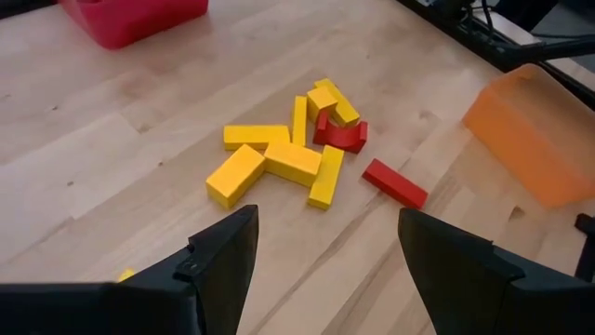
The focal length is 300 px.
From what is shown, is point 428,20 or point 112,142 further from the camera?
point 428,20

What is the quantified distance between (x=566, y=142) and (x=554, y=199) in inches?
2.99

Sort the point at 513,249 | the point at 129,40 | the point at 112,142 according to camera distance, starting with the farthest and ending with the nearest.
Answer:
the point at 129,40, the point at 513,249, the point at 112,142

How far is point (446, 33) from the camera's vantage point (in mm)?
556

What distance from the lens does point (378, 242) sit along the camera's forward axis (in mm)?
327

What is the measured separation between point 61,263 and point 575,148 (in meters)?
0.59

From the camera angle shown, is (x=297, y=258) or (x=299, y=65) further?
(x=299, y=65)

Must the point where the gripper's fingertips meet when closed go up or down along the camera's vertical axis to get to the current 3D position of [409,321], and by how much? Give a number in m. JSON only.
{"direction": "down", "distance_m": 0.129}

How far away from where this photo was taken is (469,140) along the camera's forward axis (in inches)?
16.96

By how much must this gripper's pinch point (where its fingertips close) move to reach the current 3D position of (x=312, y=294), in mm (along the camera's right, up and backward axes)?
(2, -100, -179)

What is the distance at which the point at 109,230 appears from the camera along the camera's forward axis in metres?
0.28

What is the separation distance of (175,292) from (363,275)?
0.926 feet

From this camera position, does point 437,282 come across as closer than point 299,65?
Yes

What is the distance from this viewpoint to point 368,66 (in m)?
0.47

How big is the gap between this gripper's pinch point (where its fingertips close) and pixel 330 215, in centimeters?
22.6

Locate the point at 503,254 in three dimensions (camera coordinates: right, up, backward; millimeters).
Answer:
(47, -19, -69)

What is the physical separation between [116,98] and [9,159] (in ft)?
0.39

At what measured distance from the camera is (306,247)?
1.017 feet

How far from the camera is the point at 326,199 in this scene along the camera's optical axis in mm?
324

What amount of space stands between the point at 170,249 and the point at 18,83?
0.889 feet

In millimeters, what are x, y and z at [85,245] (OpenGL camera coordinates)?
(-196, -68, -272)

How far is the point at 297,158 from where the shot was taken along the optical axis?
0.33m

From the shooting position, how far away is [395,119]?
424 millimetres

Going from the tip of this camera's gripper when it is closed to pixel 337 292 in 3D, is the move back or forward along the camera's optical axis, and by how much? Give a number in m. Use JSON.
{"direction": "forward", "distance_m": 0.184}

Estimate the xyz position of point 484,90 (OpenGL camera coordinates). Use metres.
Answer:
(0.249, 0.107, -0.403)

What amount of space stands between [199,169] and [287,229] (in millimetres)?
116

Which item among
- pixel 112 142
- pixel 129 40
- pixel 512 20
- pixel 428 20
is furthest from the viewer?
pixel 512 20
